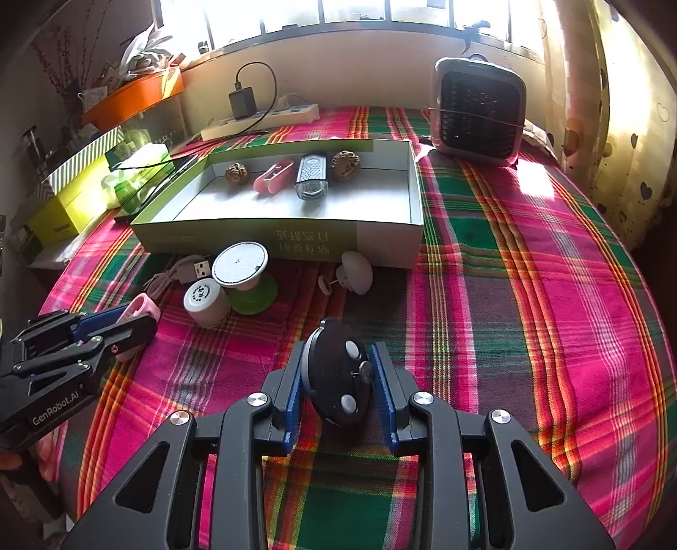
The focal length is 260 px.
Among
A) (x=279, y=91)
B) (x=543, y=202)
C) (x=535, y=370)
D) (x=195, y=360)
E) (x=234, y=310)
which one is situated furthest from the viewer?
(x=279, y=91)

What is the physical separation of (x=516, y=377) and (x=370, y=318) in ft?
0.300

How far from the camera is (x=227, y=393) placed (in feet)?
0.397

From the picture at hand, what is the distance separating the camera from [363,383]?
108 millimetres

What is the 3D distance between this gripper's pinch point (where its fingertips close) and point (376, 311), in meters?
0.035

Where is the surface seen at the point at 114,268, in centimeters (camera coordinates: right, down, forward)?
(-23.9, -1.6, 20.4)

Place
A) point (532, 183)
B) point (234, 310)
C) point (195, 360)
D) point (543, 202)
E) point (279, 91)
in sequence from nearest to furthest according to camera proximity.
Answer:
point (195, 360) < point (234, 310) < point (543, 202) < point (532, 183) < point (279, 91)

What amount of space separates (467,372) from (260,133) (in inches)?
18.86

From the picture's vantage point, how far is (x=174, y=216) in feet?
0.771

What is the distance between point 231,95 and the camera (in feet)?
1.302

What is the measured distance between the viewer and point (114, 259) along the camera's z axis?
215 mm

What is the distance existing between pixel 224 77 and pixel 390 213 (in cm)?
59.4

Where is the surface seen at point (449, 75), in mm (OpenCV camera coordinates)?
(125, -230, 199)

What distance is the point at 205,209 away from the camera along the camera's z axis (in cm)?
23.9

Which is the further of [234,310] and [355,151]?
[355,151]

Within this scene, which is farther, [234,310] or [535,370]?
[234,310]

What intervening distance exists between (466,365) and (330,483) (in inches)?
3.50

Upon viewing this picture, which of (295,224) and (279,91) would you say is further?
(279,91)

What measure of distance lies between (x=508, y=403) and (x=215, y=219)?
206mm

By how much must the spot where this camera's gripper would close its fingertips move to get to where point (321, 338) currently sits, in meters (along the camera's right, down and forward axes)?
(-0.007, -0.014, -0.024)

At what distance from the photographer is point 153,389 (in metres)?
0.121

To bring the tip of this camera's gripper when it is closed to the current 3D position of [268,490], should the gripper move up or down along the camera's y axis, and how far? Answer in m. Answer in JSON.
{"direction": "down", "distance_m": 0.057}

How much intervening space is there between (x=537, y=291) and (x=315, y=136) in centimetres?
34.7

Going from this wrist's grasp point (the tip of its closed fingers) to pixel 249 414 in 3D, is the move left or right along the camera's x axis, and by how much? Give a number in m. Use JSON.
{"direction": "left", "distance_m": 0.028}

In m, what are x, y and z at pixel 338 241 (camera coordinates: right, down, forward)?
(0.001, -0.025, 0.153)

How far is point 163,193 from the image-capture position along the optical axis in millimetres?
212

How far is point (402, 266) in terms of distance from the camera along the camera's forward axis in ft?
0.517
